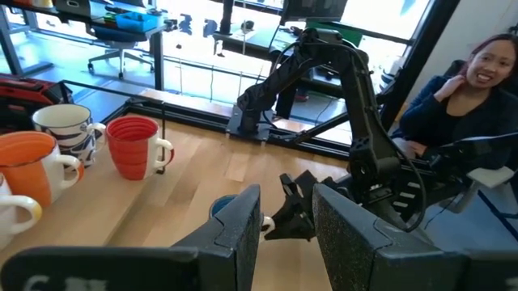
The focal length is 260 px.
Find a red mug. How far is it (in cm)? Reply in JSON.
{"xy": [135, 142], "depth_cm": 45.1}
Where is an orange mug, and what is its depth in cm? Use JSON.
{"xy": [33, 161], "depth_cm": 36.2}
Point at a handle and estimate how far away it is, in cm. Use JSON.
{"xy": [67, 160], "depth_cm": 40.3}
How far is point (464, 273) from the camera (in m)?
0.036
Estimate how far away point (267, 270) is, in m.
0.460
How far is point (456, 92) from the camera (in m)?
1.258
